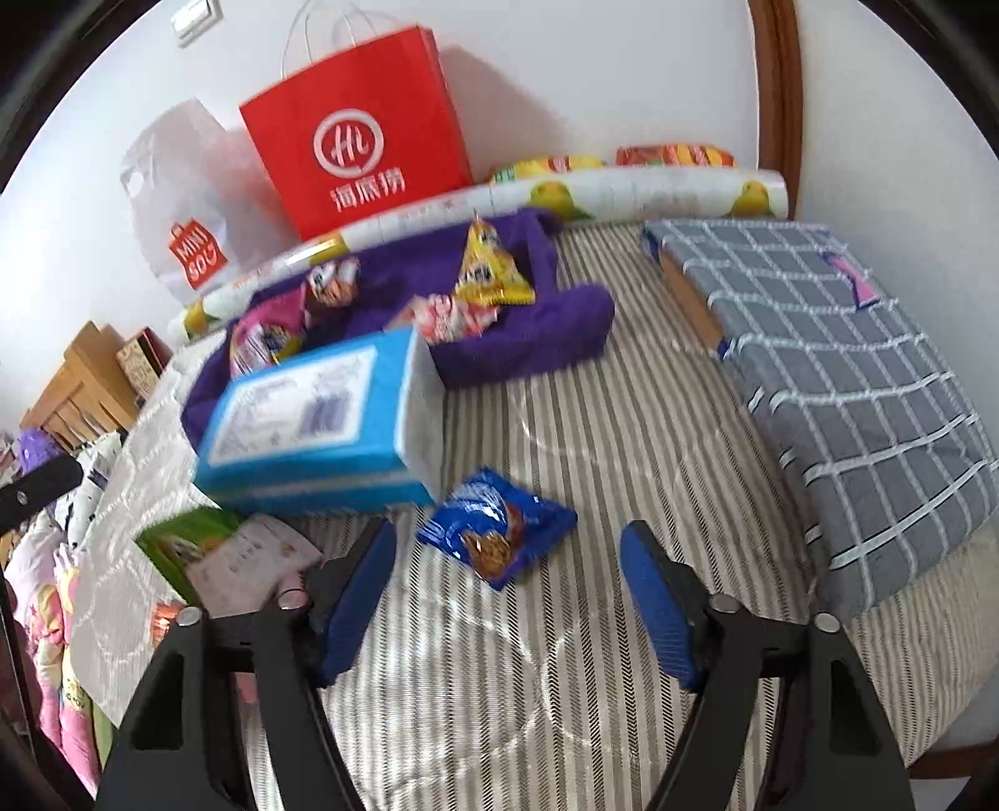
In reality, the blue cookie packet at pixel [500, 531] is 5.4 centimetres wide.
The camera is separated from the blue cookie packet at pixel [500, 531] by 17.1 centimetres.
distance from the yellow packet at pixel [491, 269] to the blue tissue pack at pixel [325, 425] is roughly 18.0 centimetres
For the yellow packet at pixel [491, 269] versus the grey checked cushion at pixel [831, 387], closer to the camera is the grey checked cushion.
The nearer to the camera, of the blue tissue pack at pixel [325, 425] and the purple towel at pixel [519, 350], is the blue tissue pack.
